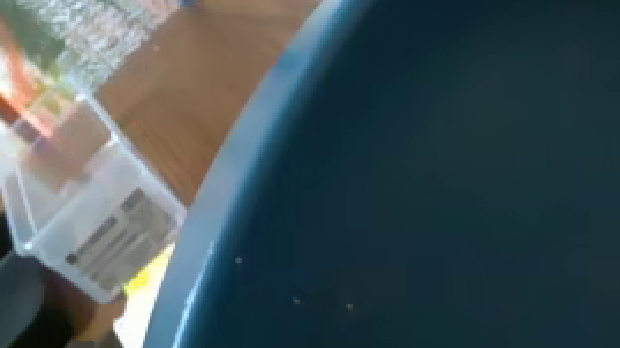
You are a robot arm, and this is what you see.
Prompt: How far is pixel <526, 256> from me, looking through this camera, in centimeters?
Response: approx. 15 cm

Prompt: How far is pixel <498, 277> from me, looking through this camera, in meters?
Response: approx. 0.15 m

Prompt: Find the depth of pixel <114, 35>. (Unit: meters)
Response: approx. 1.06 m

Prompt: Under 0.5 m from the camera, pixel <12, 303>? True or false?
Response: false

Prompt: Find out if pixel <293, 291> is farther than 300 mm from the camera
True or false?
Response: false

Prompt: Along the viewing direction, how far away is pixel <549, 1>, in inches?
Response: approx. 6 in

